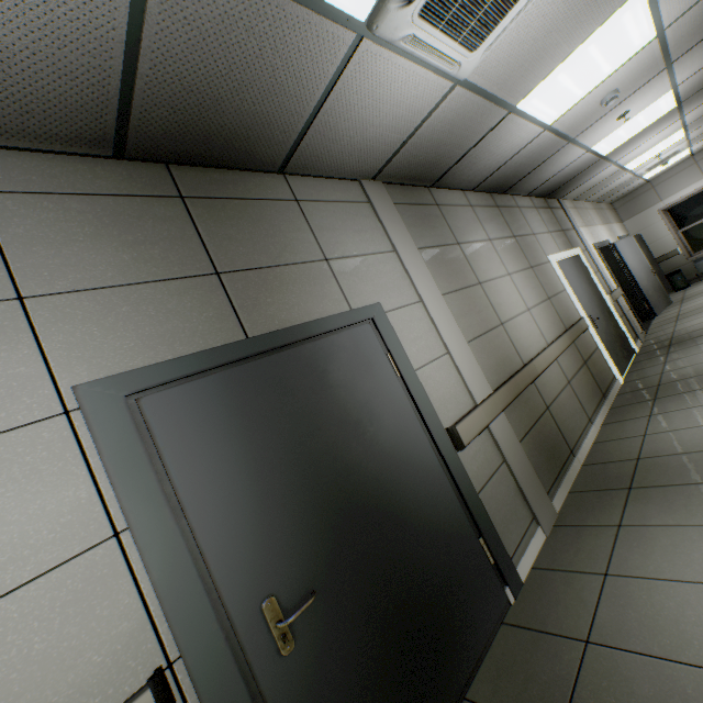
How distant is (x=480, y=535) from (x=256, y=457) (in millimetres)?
1652

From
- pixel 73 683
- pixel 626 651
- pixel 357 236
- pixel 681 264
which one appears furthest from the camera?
pixel 681 264

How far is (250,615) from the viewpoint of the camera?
4.66ft

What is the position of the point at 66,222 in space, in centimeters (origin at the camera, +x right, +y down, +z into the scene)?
(-127, -57, 157)

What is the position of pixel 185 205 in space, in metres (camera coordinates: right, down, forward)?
(-0.93, -0.81, 1.96)

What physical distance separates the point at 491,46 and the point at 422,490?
2815 millimetres

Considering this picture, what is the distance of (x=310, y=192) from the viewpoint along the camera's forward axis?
2.64 metres

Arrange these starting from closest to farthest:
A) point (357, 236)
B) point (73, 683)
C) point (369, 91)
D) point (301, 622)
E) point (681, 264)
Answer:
point (73, 683)
point (301, 622)
point (369, 91)
point (357, 236)
point (681, 264)

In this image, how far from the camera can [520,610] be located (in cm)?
221

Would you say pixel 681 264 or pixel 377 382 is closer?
pixel 377 382

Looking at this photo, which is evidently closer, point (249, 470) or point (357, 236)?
point (249, 470)

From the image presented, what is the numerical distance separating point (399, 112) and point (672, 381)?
4678 mm

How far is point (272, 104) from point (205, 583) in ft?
7.65

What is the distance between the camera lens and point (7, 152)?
1529 mm

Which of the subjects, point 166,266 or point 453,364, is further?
point 453,364

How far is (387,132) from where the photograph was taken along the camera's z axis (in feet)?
8.55

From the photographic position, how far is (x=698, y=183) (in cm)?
991

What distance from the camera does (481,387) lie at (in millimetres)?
2975

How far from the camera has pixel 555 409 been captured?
12.1 feet

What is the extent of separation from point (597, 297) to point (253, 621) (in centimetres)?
702

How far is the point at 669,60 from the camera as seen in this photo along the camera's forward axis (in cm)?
368

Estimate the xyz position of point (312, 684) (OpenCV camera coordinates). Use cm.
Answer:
(-16, 138, 146)

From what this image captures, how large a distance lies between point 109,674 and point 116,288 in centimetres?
144
